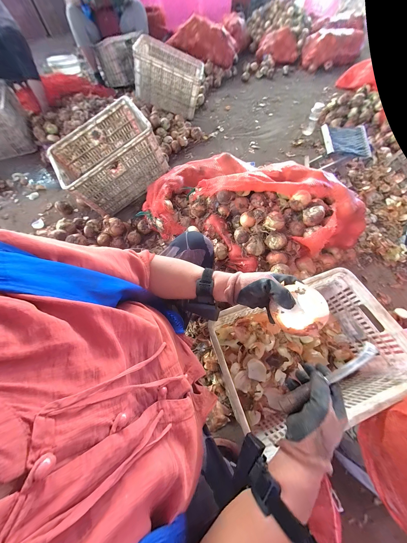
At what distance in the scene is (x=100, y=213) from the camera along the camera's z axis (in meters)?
1.027

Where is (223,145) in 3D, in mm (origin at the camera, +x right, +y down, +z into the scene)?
(161, -1001, 1374)

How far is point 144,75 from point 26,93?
857mm

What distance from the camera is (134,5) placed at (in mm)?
1207

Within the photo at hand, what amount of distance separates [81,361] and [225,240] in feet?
2.365

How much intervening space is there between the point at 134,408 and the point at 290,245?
754 mm

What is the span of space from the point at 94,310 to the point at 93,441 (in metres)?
0.112

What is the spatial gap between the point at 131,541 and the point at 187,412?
10.9 centimetres

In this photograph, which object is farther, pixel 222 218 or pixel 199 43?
pixel 199 43

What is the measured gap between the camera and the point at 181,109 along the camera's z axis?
4.453 feet

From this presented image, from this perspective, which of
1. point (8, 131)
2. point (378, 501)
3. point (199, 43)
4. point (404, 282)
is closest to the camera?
point (378, 501)

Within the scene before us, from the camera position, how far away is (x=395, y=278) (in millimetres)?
862

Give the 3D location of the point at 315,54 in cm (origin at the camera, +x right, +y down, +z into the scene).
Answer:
(106.7, -206.5, 165.2)

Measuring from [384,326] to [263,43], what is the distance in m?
2.714

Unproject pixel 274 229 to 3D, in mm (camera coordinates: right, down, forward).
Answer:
(302, -178, 734)

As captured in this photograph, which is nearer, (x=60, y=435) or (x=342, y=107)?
(x=60, y=435)

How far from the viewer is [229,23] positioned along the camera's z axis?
1580 millimetres

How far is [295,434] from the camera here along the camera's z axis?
0.264 m

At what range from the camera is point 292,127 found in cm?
141.0

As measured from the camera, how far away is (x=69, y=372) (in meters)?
0.157

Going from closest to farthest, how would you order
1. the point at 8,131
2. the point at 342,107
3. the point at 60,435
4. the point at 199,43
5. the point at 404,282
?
the point at 60,435 < the point at 404,282 < the point at 8,131 < the point at 342,107 < the point at 199,43

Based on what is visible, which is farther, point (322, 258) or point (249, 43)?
point (249, 43)

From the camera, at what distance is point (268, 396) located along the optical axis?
0.597 m
